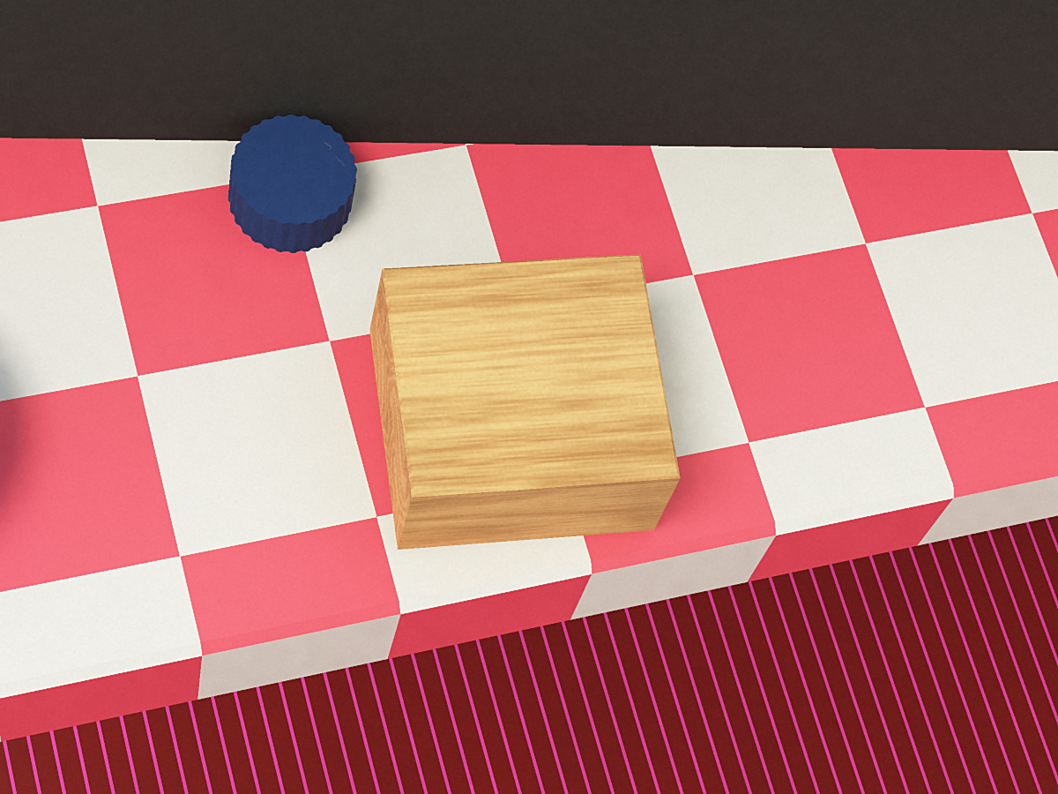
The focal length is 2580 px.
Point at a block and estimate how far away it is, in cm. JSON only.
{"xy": [521, 400], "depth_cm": 48.5}
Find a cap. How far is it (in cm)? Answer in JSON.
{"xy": [292, 183], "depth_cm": 51.5}
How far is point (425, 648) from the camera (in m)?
0.519
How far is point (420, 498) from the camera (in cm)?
47.5
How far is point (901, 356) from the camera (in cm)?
53.3
